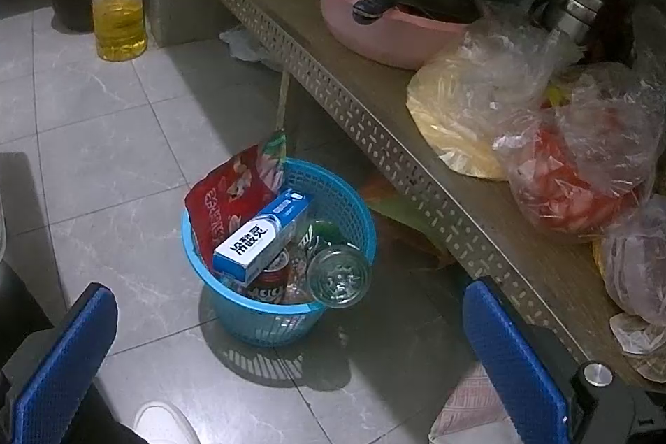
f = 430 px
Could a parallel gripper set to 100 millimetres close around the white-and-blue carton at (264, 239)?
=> yes
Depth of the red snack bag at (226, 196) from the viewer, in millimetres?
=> 544 millimetres
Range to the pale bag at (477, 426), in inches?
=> 18.0 inches
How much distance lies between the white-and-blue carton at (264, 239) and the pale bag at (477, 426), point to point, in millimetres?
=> 391 millimetres
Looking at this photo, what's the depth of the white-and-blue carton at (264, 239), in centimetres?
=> 53.2 centimetres
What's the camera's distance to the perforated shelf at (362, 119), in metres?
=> 0.514 metres
